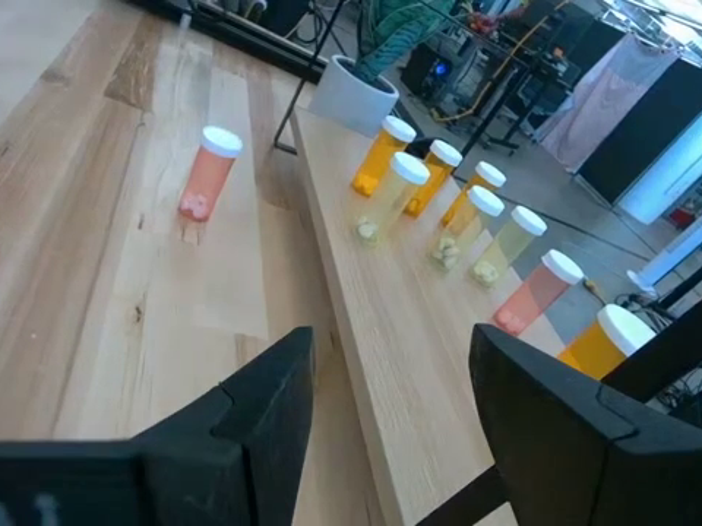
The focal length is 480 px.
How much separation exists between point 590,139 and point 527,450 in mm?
5277

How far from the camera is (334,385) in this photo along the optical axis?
0.287m

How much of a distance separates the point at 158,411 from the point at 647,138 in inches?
203.35

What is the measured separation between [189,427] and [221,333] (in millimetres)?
222

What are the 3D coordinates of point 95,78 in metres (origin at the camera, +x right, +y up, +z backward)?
(-0.230, 0.167, -0.421)

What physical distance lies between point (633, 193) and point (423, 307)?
5.034 metres

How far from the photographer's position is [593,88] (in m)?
4.533

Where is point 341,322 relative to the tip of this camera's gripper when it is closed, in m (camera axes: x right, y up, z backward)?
(-0.016, -0.015, -0.163)

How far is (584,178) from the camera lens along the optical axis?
187.04 inches

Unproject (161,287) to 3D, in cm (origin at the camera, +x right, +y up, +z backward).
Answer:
(-11.2, -1.4, -27.8)

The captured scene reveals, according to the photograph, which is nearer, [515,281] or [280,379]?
[280,379]

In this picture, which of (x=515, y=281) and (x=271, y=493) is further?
(x=515, y=281)

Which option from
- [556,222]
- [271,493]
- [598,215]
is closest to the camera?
[271,493]

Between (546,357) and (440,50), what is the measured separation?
4.890 metres

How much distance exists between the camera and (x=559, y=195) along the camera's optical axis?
4.222m

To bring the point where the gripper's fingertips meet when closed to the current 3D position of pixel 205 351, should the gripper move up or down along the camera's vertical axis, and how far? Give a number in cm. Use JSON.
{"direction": "down", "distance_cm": 3.0}

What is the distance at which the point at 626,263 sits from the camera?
362.4 cm

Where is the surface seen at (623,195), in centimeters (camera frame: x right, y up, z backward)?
(264.4, 66.0, -456.7)

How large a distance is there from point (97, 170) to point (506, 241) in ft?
0.990

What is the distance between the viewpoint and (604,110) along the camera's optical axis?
14.828 ft

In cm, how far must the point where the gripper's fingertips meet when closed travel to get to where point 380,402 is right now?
12.9

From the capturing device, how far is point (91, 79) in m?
0.416

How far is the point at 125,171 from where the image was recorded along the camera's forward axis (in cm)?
34.1

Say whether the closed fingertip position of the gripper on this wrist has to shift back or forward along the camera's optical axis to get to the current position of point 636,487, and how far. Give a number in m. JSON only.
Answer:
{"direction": "back", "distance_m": 0.056}

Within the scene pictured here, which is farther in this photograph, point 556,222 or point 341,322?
point 556,222

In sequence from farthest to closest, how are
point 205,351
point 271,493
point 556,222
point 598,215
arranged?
point 598,215, point 556,222, point 205,351, point 271,493

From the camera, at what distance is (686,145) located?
420.5 centimetres
